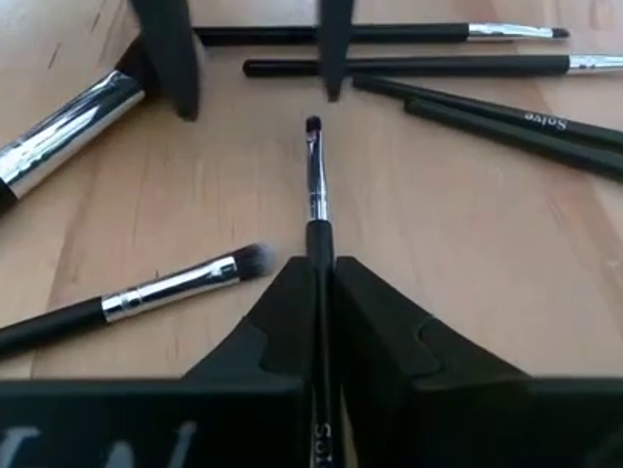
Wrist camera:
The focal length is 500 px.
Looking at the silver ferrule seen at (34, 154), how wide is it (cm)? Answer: About 1.2 cm.
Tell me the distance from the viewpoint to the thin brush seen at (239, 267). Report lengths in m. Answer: About 0.114 m from the camera.
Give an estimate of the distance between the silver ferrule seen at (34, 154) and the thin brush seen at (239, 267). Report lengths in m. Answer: approx 0.063 m
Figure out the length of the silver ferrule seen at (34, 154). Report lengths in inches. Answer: 1.8 in, roughly.
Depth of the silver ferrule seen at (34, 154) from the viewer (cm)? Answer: Estimated at 12.9 cm.
